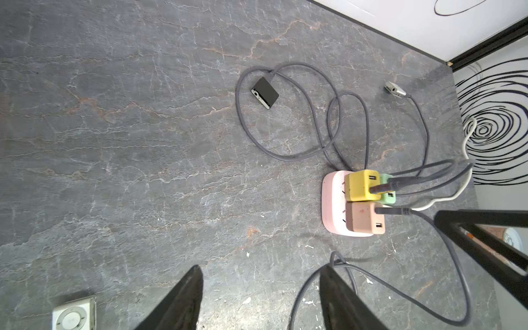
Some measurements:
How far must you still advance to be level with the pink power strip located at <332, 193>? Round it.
around 7 in
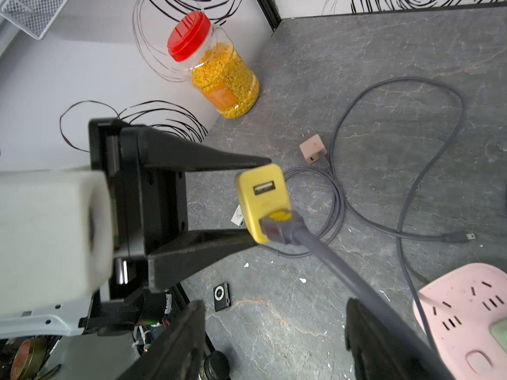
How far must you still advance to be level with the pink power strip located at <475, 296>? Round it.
around 3 in
